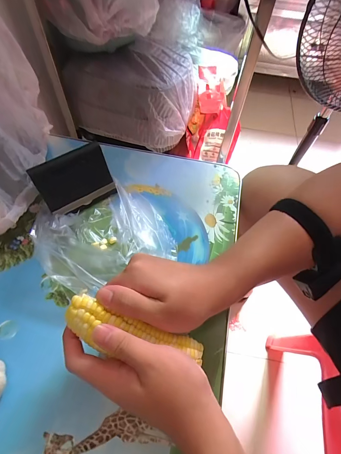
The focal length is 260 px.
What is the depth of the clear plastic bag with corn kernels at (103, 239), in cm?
33.5
